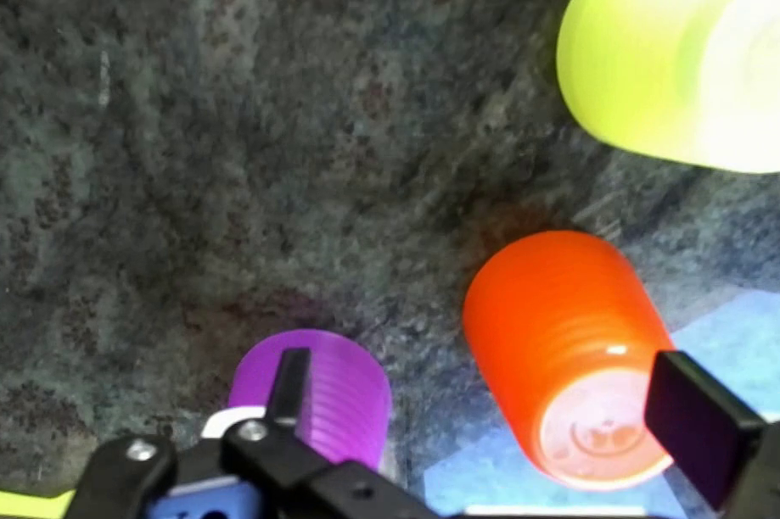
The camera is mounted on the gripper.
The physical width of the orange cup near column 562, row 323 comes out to 2.4 in.
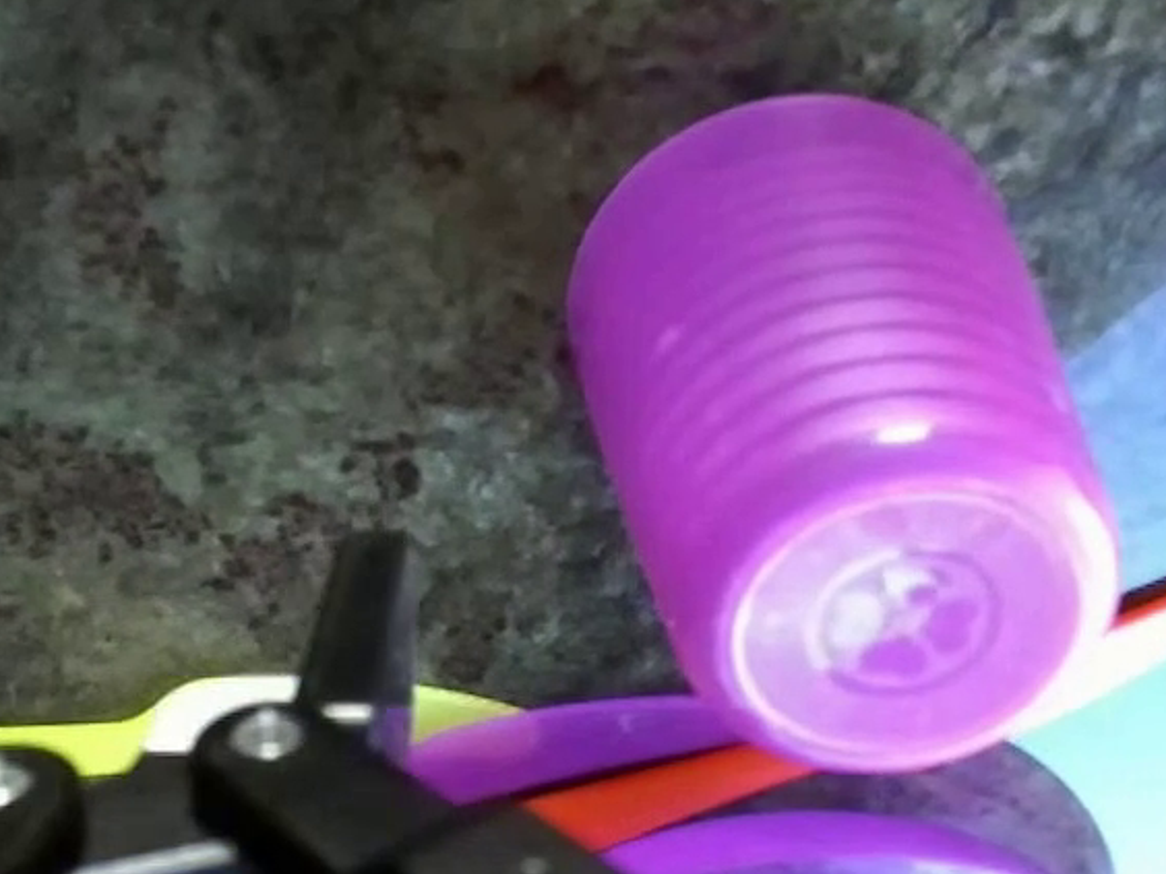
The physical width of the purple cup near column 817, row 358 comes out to 2.3 in.
